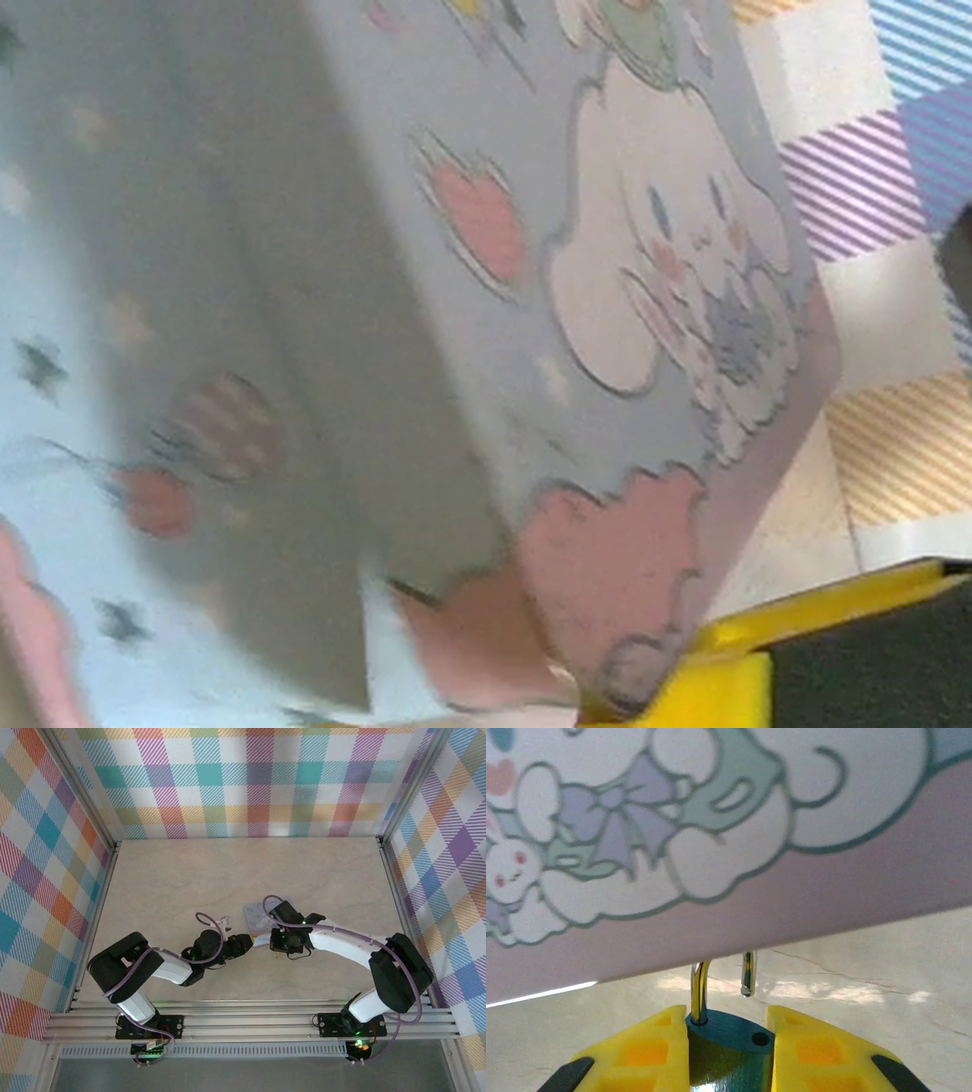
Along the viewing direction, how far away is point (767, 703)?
134 millimeters from the camera.
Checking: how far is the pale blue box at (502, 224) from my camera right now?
Maybe 97 millimeters.
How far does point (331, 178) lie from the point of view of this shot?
About 84 millimeters from the camera.
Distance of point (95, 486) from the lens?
107 millimeters, roughly.
